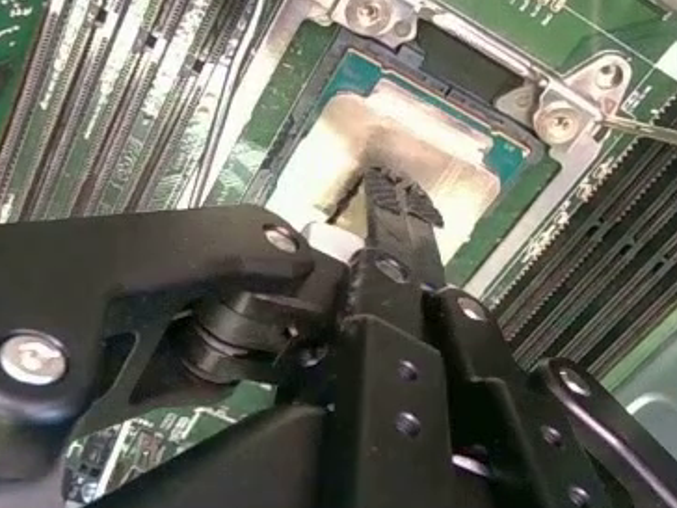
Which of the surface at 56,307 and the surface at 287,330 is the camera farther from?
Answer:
the surface at 287,330
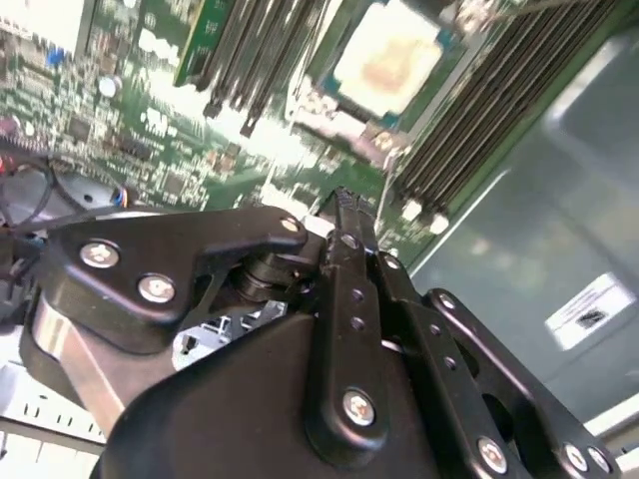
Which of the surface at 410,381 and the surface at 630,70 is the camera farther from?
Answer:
the surface at 630,70
